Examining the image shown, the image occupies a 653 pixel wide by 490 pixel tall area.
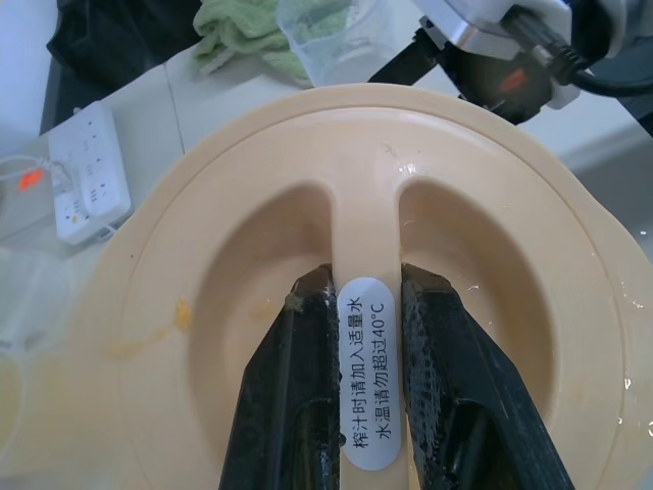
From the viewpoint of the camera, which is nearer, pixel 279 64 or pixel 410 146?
pixel 410 146

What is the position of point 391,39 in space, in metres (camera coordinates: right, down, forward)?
(0.069, -0.220, 0.422)

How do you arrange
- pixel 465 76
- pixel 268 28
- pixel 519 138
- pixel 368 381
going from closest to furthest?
1. pixel 368 381
2. pixel 519 138
3. pixel 465 76
4. pixel 268 28

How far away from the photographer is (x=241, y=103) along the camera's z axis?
46.7 centimetres

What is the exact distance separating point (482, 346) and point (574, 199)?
6.0 centimetres

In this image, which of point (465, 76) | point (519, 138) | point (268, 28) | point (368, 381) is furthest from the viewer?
point (268, 28)

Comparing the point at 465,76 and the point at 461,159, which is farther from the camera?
the point at 465,76

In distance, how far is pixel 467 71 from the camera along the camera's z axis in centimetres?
20.8

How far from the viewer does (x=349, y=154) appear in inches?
4.17

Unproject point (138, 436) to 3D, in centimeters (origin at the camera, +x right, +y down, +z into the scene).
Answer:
(-4.3, 4.4, 9.1)

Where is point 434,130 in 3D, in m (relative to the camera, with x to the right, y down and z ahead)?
(0.029, -0.032, 0.109)

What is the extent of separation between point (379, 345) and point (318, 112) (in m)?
0.07

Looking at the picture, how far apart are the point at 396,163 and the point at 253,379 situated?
0.07m

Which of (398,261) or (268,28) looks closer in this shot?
(398,261)

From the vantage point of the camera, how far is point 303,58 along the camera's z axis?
0.41 meters

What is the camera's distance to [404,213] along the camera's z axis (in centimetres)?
11.0

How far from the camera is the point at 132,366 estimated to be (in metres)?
0.10

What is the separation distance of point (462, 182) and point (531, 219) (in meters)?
0.02

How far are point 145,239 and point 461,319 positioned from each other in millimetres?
79

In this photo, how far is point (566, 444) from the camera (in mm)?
87

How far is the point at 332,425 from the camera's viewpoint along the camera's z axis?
0.06 metres

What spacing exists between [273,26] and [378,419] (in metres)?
0.47

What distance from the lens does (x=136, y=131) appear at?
511mm
